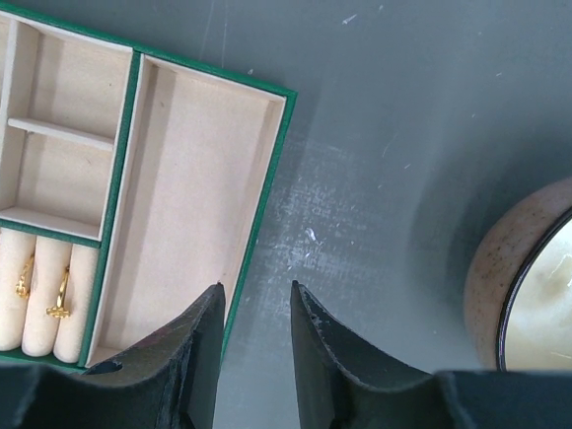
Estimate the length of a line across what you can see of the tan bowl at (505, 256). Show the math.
Actual size ≈ 8.0 cm
Edge pixels: (474, 344), (551, 184)
Size in pixels = √((551 − 474)² + (344 − 184)²) = 178 px
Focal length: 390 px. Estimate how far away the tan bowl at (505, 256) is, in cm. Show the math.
Distance = focal length × actual size ÷ size in pixels = 390 × 8.0 ÷ 178 = 17.5 cm
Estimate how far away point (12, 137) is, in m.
0.166
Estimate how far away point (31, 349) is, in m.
0.186
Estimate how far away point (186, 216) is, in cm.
19.5
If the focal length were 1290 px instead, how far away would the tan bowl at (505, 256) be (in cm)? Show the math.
Distance = focal length × actual size ÷ size in pixels = 1290 × 8.0 ÷ 178 = 58.0 cm
